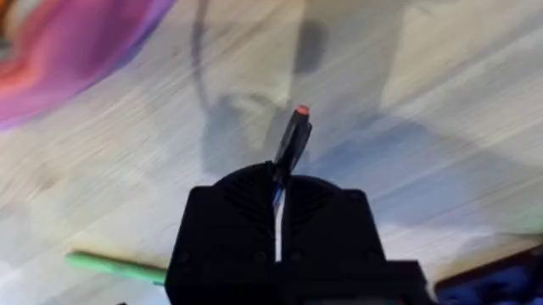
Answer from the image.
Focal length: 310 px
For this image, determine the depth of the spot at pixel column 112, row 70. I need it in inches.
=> 8.5 in.
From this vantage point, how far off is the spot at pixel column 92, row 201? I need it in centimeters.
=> 26.6 cm.
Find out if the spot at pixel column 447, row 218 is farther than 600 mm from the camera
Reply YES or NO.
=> NO.
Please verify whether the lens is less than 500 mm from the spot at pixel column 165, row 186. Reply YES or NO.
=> YES.
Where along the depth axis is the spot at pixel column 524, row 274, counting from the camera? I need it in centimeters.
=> 23.7 cm.
